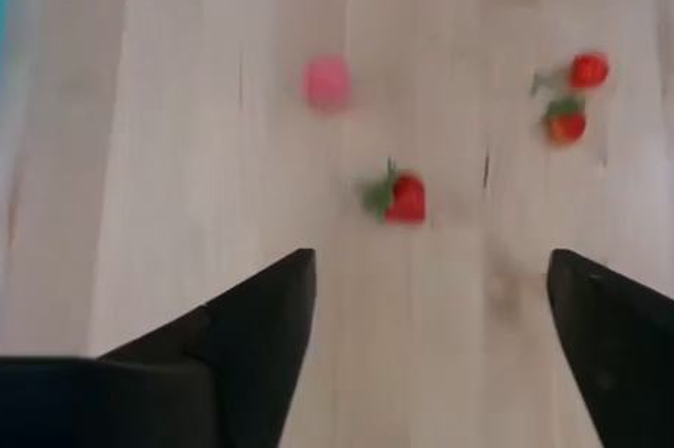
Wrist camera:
**Ignoring left-right and up-down, how far ahead of the fingers along the tool axis is the strawberry seen at (393, 195)?
A: 17.0 cm
B: 29.9 cm**
A

